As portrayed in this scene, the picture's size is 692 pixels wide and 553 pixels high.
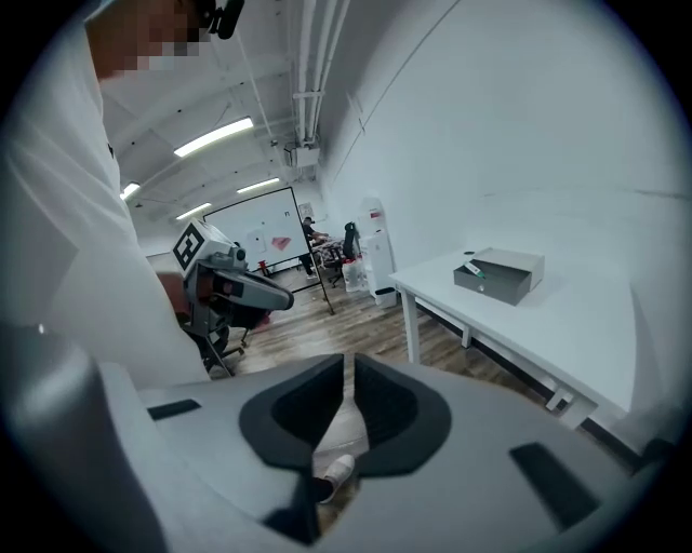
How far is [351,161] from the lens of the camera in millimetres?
2048

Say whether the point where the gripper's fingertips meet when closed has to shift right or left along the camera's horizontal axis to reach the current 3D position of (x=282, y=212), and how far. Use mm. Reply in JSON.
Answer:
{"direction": "left", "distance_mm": 750}

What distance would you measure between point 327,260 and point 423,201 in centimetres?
232.3

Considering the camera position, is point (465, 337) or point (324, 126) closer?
point (465, 337)

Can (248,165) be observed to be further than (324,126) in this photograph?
Yes

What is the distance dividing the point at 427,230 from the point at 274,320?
2275mm

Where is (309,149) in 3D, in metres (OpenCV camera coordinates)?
(-0.700, -2.482, 2.680)

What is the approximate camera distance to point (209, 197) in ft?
10.996

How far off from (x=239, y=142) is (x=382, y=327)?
12.592ft

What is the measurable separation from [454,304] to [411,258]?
120.7 centimetres

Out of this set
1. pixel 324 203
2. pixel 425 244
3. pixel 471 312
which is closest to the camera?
pixel 471 312

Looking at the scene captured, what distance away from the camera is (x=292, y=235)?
191.6 centimetres

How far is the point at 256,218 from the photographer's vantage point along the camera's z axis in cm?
174.2

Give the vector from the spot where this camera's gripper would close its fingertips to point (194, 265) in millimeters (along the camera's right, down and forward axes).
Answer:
(-181, -67, 53)

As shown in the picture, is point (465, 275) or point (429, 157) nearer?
point (465, 275)

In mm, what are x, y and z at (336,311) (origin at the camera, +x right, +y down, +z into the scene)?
(-115, 459, 2095)

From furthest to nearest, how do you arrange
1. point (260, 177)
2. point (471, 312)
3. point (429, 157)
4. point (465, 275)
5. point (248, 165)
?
point (260, 177) → point (248, 165) → point (429, 157) → point (465, 275) → point (471, 312)

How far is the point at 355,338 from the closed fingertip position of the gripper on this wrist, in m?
1.506

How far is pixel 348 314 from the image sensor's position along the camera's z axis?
1.947 meters

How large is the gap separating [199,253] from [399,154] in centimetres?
155.2

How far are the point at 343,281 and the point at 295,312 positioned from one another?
113.4 centimetres

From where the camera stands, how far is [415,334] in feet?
2.660

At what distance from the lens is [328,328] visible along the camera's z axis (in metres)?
1.780

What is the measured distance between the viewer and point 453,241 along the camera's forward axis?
0.981 m

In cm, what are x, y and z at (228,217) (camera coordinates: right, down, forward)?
(-138.4, -69.8, 163.1)

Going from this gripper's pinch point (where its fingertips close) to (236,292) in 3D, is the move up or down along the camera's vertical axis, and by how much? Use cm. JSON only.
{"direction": "up", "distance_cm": 3.3}

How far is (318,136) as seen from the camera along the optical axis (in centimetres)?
269.0
